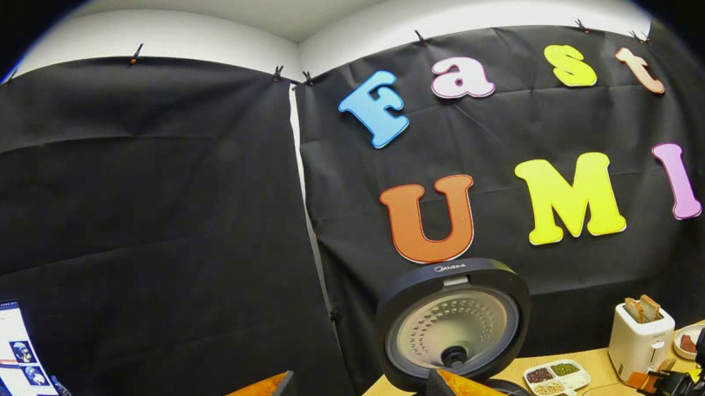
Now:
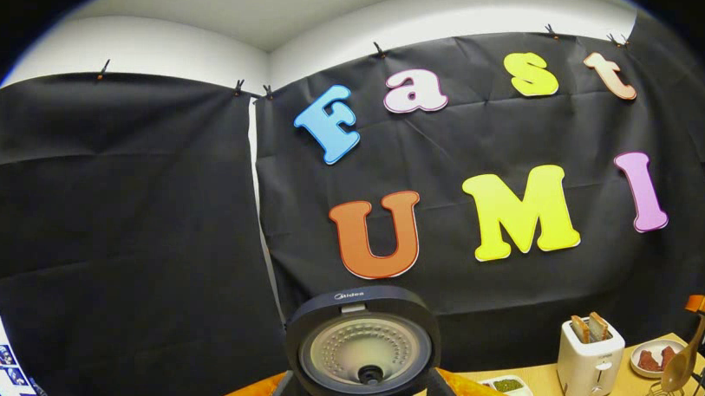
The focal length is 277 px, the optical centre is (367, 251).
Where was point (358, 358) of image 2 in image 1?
[445, 338]
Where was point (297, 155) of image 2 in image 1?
[343, 140]
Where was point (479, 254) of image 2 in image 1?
[533, 238]
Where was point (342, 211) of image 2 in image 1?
[394, 195]
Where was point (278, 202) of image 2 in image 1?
[325, 186]
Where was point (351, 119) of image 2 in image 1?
[399, 103]
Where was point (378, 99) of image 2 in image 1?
[425, 84]
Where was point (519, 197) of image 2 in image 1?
[569, 182]
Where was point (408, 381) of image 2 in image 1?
[489, 362]
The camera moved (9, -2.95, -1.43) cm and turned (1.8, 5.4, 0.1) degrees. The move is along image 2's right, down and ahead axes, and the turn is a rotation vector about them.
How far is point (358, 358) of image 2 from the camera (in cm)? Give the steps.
In image 1: (445, 338)
Lens distortion: too large to triangulate
Depth by eye ≈ 38.6 cm
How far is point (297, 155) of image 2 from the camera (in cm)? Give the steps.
In image 1: (343, 140)
Lens distortion: too large to triangulate
Depth by eye ≈ 102.4 cm
